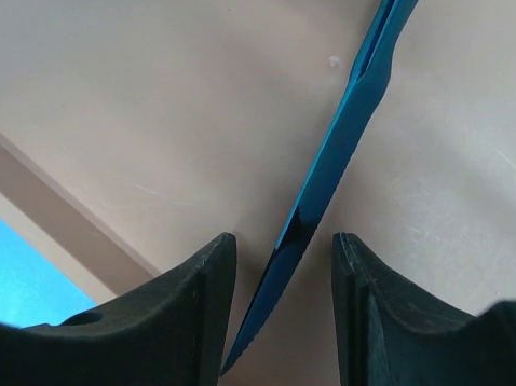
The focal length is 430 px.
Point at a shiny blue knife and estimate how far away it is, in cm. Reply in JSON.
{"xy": [368, 80], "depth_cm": 15.1}
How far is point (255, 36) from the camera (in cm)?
15.7
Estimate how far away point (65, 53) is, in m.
0.164
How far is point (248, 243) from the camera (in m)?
0.157
